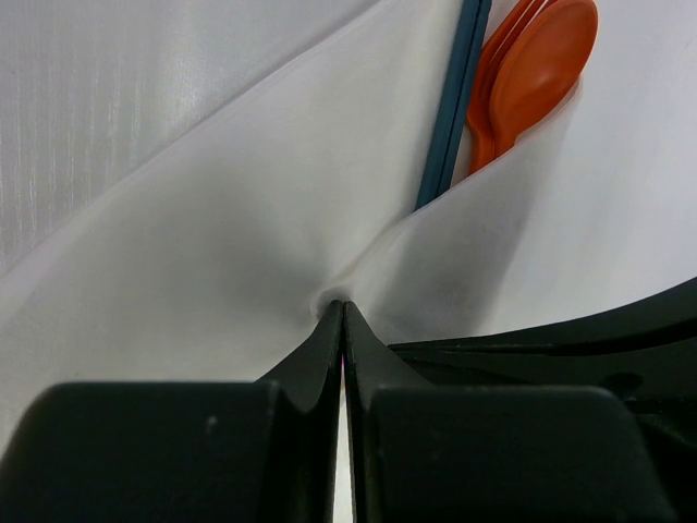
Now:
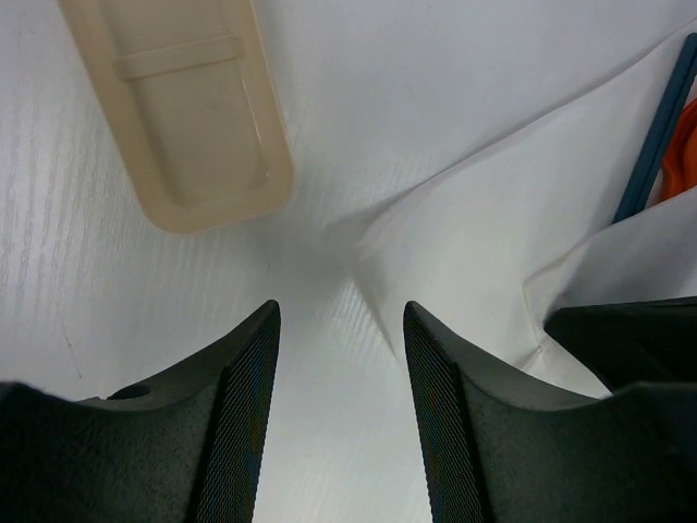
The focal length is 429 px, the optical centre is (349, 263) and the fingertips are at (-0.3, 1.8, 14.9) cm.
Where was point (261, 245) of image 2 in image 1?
out of view
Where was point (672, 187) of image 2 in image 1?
[481, 154]
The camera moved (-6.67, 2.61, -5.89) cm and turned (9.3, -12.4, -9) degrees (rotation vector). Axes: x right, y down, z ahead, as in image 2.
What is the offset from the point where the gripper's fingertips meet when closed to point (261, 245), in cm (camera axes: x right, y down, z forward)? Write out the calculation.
In image 1: out of view, so can't triangulate
Depth: about 16.2 cm
Right of the camera = (x - centre x) * depth / focal length = (261 - 349) * 16.2 / 429 = -3.3 cm
Down from the camera = (y - centre y) * depth / focal length = (245 - 263) * 16.2 / 429 = -0.7 cm
From the fingertips = (right, down, depth) - fingertips = (-3.3, -0.7, 16.2) - (-0.3, 1.8, 14.9) = (-3.0, -2.5, 1.3) cm
Between the fingers? no
